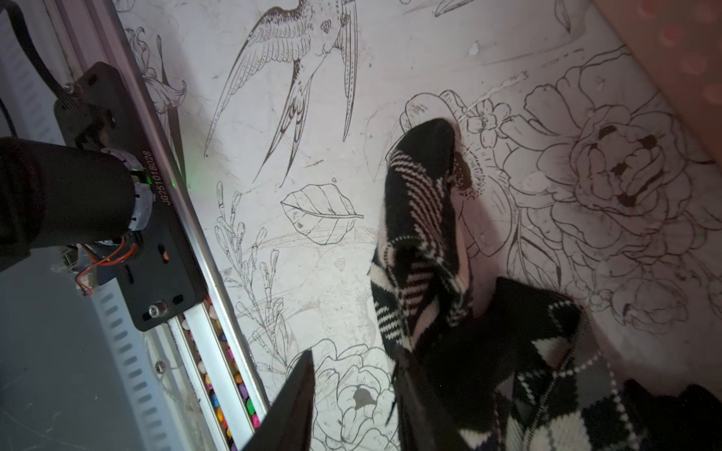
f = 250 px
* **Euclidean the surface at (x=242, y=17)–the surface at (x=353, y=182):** 13.7 cm.
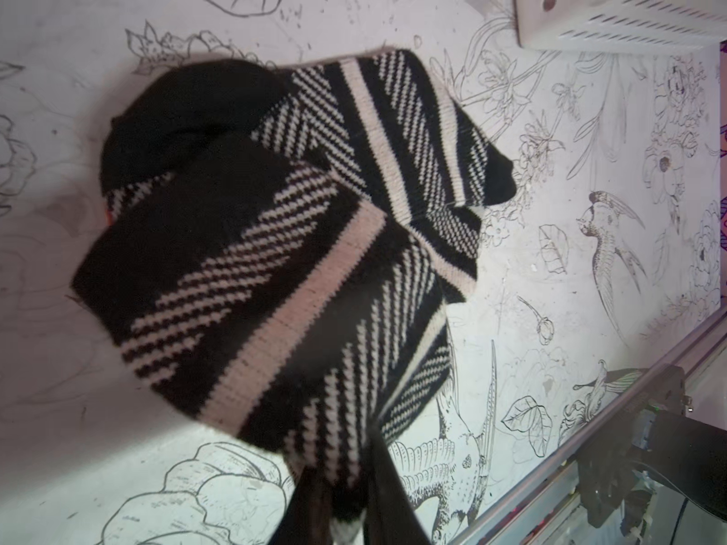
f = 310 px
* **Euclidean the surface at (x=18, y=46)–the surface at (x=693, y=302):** 61.1 cm.
